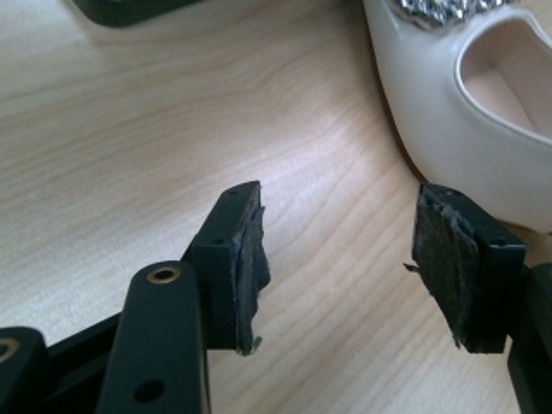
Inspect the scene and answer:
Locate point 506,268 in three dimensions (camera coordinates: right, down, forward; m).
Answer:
(0.044, 0.012, 0.068)

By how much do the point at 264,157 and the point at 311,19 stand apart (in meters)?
0.083

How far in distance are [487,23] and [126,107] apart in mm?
142

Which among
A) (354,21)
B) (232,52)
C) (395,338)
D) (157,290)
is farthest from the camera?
(354,21)

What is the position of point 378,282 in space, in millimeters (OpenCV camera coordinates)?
(39, 28, 139)

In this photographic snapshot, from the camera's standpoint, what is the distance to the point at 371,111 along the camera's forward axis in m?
0.169

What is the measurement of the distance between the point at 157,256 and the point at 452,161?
0.370ft

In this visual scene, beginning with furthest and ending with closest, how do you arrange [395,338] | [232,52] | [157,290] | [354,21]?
[354,21], [232,52], [395,338], [157,290]

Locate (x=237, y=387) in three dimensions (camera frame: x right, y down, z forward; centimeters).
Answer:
(-1.2, 5.5, 11.5)

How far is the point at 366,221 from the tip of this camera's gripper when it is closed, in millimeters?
41

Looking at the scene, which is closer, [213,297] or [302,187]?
[213,297]

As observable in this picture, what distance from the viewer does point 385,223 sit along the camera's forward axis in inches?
5.86

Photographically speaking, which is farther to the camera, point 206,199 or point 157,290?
point 206,199

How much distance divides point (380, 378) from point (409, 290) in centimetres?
3.4

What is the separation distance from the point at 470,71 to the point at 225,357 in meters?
0.183

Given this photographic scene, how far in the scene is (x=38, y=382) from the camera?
5.8 cm

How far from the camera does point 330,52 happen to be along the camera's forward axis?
17.7cm

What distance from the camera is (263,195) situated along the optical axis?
0.141 meters

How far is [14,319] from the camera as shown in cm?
11.0

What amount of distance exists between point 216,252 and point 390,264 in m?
0.091

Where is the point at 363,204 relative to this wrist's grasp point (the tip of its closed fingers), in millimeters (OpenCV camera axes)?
(18, -3, 39)

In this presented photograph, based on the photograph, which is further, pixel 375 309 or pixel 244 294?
pixel 375 309

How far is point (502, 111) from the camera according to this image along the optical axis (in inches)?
7.33

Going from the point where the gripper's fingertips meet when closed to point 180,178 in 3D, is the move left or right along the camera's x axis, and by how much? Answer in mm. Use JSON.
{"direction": "left", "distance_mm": 52}

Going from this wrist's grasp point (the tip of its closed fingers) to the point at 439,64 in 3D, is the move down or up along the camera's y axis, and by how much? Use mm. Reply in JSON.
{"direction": "up", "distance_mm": 57}

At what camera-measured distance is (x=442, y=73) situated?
0.138 m

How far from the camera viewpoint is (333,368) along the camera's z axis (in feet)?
0.406
